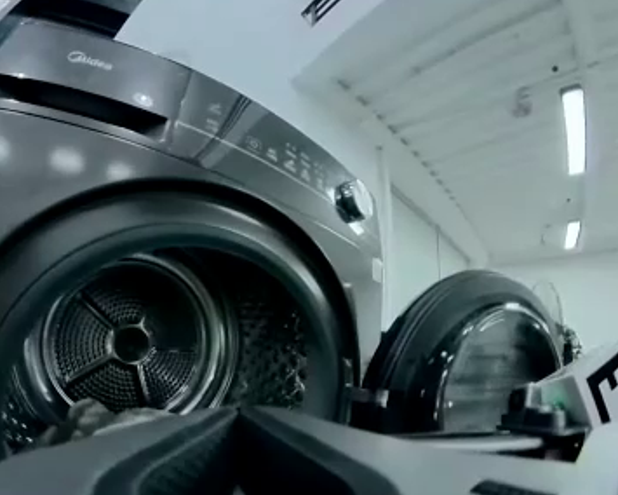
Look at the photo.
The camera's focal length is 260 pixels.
what depth is pixel (418, 215) at
Options: 6 feet | 40 feet | 11 feet | 21 feet
11 feet
Pixel (434, 101) is how far from the camera?
Options: 8 feet | 12 feet
8 feet
the depth at pixel (444, 108)?
Options: 8 feet | 3 feet | 4 feet | 5 feet
8 feet
What's the depth to pixel (378, 199)?
Options: 8 feet | 12 feet | 18 feet
8 feet
